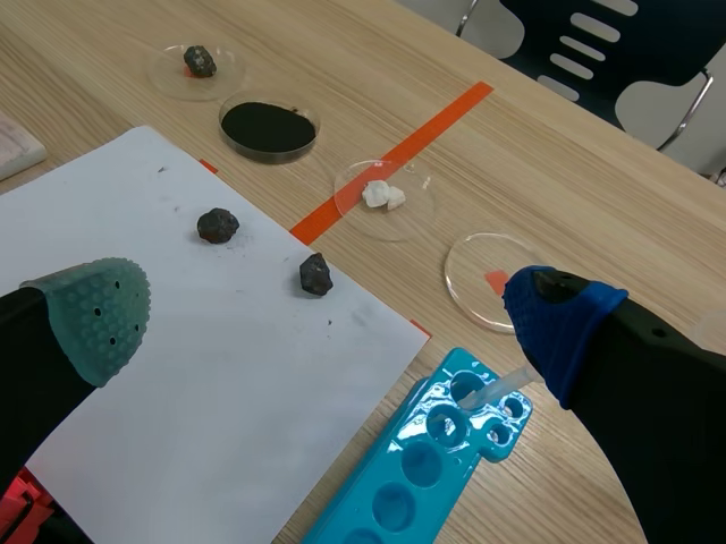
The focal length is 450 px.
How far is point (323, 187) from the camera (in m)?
0.377
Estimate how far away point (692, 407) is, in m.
0.066
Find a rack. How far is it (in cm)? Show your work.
Pixel: (437, 453)
Edge pixels: (375, 440), (456, 501)
Apparent size = √((456 - 375)² + (501 - 440)²) = 101 px
Real size ≈ 4.3 cm
Distance from the camera = focal length × real size / apparent size = 450 × 4.3 / 101 = 19.2 cm
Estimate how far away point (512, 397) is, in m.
0.222
